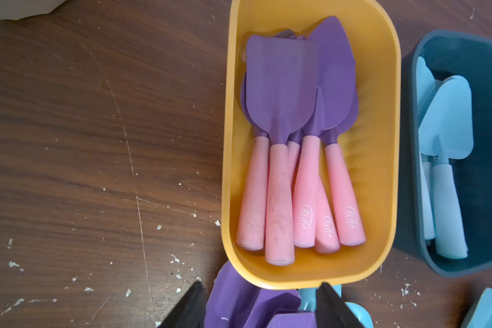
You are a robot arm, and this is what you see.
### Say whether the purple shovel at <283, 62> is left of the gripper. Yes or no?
no

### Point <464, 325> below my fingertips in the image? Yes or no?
yes

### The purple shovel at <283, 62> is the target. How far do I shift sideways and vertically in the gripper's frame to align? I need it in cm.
2.5 right and 8.4 up

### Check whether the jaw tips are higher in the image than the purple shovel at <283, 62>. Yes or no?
no

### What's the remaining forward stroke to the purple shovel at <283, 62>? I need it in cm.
16.1

